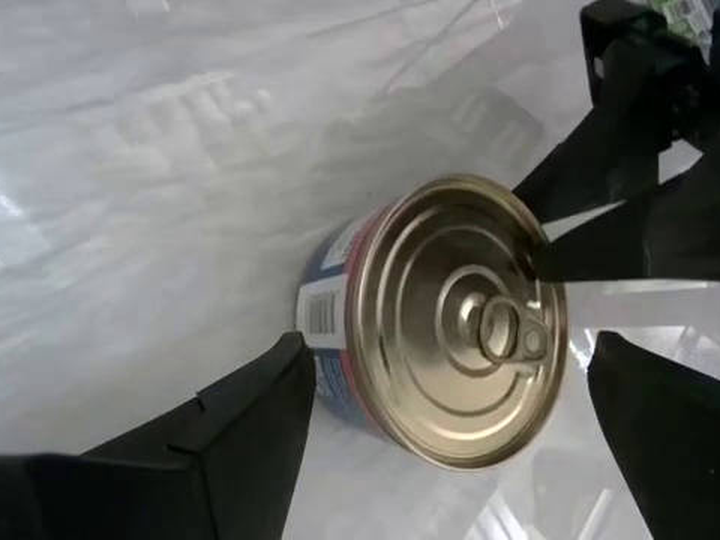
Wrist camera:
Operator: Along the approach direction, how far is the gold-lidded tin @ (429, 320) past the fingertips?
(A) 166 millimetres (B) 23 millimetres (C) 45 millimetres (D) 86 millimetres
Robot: (B) 23 millimetres
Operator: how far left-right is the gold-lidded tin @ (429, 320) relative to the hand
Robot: left: 4 millimetres
